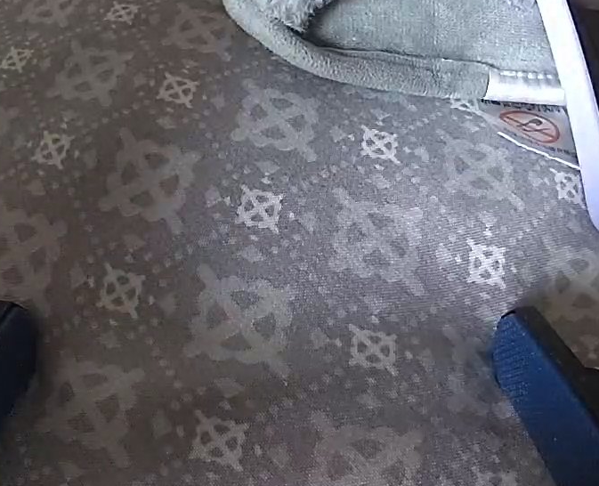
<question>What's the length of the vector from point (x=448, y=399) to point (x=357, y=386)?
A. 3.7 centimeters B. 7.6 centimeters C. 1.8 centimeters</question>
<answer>C</answer>
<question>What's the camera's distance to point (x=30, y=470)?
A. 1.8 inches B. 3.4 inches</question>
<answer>B</answer>
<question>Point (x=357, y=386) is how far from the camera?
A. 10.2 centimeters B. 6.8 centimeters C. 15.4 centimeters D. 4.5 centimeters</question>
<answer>A</answer>
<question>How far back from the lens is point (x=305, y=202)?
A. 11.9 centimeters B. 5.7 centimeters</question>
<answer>A</answer>
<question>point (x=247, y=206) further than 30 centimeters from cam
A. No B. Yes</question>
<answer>A</answer>
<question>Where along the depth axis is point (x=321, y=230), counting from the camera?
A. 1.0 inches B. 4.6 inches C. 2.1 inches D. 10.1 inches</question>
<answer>B</answer>
